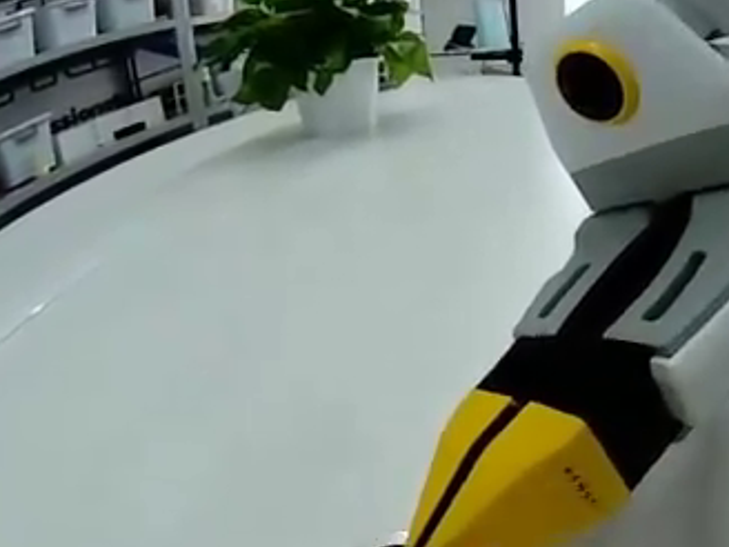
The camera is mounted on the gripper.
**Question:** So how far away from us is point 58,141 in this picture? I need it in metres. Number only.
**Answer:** 1.901

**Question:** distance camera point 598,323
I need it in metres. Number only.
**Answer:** 0.117

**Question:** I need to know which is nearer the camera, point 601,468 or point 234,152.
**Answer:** point 601,468

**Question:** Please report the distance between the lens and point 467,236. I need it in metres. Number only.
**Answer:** 0.349

